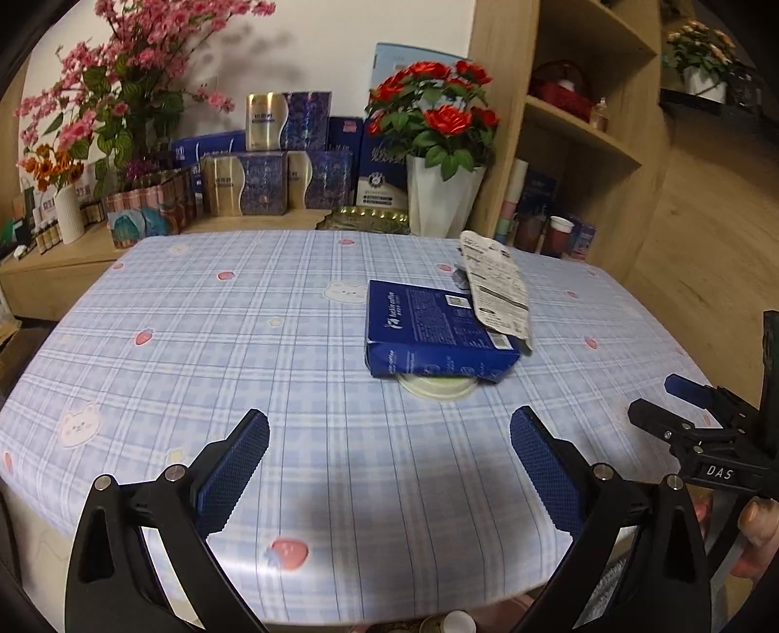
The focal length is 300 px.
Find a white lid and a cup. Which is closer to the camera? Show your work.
White lid: at (434, 387), depth ≈ 26.5 cm
Cup: at (561, 227), depth ≈ 65.5 cm
Comparison: 26.5 < 65.5
Answer: white lid
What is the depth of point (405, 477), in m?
0.207
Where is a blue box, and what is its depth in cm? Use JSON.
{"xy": [417, 330], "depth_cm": 28.0}
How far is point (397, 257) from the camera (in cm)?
50.2
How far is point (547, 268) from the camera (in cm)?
59.0
